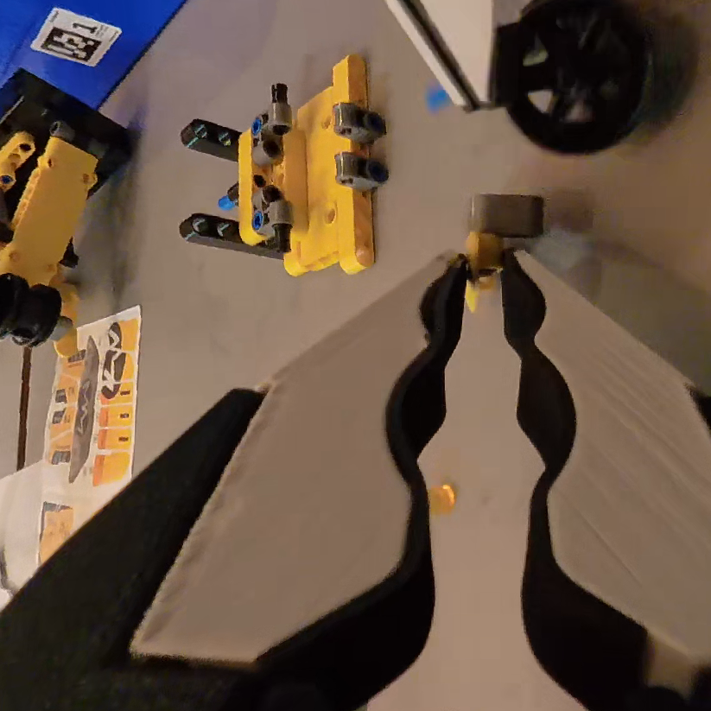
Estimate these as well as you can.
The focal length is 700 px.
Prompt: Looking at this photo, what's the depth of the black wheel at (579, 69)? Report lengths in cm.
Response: about 13.0cm

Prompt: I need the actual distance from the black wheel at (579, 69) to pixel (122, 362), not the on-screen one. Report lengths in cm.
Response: about 29.8cm

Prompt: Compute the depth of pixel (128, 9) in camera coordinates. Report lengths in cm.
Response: about 35.7cm

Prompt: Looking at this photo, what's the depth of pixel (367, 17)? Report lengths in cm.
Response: about 22.9cm

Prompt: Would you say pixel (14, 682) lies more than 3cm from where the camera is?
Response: yes

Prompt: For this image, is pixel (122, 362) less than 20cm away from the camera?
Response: no

